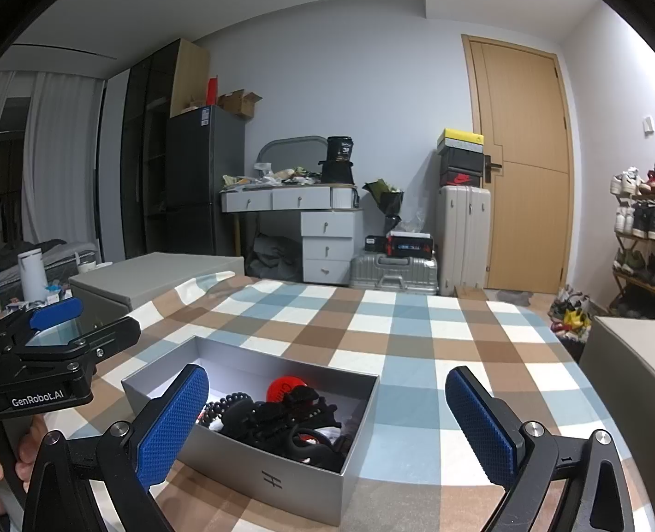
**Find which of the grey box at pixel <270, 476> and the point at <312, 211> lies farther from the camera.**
The point at <312, 211> is deeper.

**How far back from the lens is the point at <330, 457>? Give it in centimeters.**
Around 14.8 centimeters.

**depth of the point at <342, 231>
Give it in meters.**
1.741 meters or so.

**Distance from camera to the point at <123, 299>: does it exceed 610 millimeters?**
No.

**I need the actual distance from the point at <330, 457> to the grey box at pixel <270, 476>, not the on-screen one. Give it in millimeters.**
approx 41 millimeters

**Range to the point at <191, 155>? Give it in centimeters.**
186.9 centimeters, roughly.

